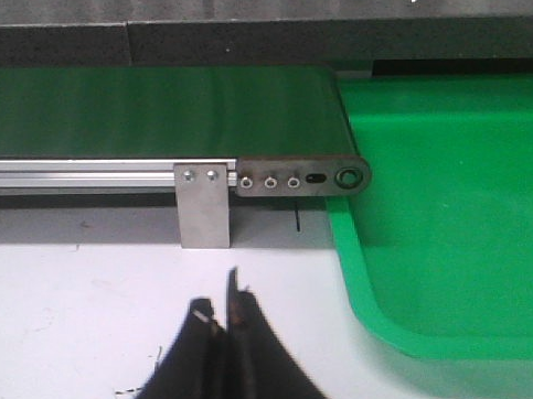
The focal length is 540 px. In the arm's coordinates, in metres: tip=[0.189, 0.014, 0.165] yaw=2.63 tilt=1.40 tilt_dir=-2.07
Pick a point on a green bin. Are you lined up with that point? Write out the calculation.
Green bin: pixel (460, 214)
Where the gripper would land if it went straight down: below the picture
Offset right in the picture ≈ 0.162 m
Offset up in the picture ≈ 0.241 m
Picture right, in the arm's axes = (cos(yaw), sin(yaw)) = (cos(2.63), sin(2.63)) = (-0.872, 0.490)
Picture up, in the arm's axes = (-sin(yaw), cos(yaw)) = (-0.490, -0.872)
Move = offset right * picture right + offset up * picture up = 0.162 * (-0.872, 0.490) + 0.241 * (-0.490, -0.872) = (-0.259, -0.131) m
New position = tip + move = (0.189, 0.014) + (-0.259, -0.131) = (-0.070, -0.117) m
Length of the move = sqrt((-0.259)^2 + (-0.131)^2) = 0.290 m
Lined up (within 0.02 m)? 0.290 >= 0.02, so no
